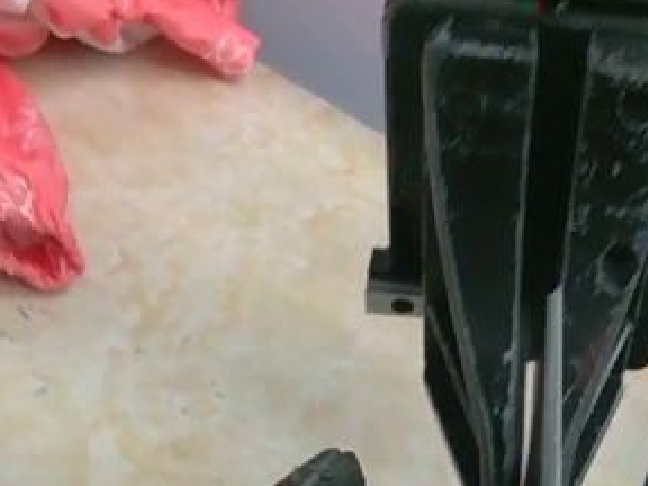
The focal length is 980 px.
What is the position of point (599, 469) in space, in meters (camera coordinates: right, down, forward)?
(0.156, 0.129, 0.530)

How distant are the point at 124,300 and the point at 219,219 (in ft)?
0.336

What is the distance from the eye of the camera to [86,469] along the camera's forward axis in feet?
1.382

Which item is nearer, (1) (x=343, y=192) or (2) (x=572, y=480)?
(2) (x=572, y=480)

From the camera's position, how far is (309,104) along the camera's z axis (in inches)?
30.18

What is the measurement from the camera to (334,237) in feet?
2.072

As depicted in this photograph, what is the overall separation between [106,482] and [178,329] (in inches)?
4.26

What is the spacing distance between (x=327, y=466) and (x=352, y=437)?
14.08 inches

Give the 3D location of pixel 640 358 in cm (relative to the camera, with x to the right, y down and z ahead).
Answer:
(8.2, 3.0, 24.3)

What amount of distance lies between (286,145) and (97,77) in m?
0.124

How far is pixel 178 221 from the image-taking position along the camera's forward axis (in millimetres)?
585

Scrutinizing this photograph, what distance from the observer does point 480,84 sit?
7.42 inches

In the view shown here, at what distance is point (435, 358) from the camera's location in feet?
0.807

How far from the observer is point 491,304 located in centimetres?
19.7

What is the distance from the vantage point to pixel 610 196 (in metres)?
0.189

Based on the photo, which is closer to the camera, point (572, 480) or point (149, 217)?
point (572, 480)

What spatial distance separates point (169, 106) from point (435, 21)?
505 mm

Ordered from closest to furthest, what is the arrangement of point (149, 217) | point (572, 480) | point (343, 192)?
point (572, 480) → point (149, 217) → point (343, 192)

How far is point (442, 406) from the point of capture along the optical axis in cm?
24.5

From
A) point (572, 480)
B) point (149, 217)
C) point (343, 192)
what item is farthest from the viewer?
point (343, 192)

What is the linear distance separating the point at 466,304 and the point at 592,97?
4.8cm

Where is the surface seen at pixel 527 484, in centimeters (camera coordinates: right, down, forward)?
(4.2, 5.0, 19.4)
